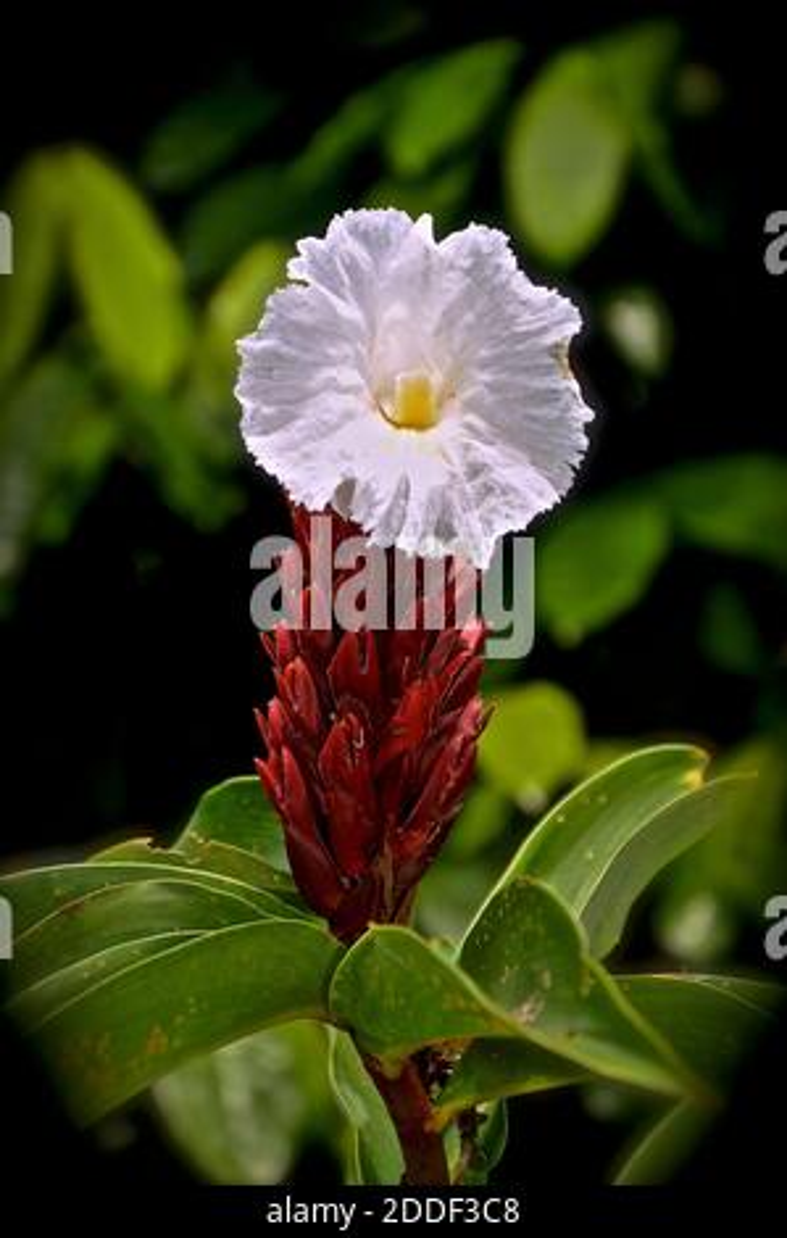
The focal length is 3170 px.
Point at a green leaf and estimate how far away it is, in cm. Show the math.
Location: (656, 1002)
Edges: (456, 1068), (783, 996)
Size in pixels = sqrt((783 - 456)^2 + (1068 - 996)^2) = 335 px
Physical size: about 7.2 cm
Depth = focal length * physical size / size in pixels = 3170 * 7.2 / 335 = 68.1 cm
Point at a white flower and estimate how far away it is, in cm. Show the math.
Location: (414, 385)
Edges: (288, 272), (554, 501)
Size in pixels = sqrt((554 - 288)^2 + (501 - 272)^2) = 351 px
Physical size: about 7.6 cm
Depth = focal length * physical size / size in pixels = 3170 * 7.6 / 351 = 68.6 cm
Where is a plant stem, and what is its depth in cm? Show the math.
Location: (411, 1123)
Edges: (369, 1057), (435, 1184)
Size in pixels = sqrt((435 - 369)^2 + (1184 - 1057)^2) = 143 px
Physical size: about 3.2 cm
Depth = focal length * physical size / size in pixels = 3170 * 3.2 / 143 = 70.9 cm
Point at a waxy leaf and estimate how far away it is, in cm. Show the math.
Location: (185, 1007)
Edges: (53, 1068), (335, 941)
Size in pixels = sqrt((335 - 53)^2 + (1068 - 941)^2) = 309 px
Physical size: about 6.5 cm
Depth = focal length * physical size / size in pixels = 3170 * 6.5 / 309 = 66.7 cm
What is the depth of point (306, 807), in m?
0.69
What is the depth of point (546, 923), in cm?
65.0
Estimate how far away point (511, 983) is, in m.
0.66
